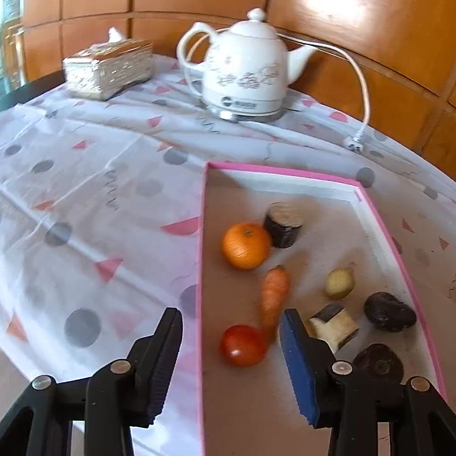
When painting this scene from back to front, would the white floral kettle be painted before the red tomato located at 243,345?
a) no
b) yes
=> b)
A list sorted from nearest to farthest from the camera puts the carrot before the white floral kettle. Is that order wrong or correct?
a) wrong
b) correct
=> b)
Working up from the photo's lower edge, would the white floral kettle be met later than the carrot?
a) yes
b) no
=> a)
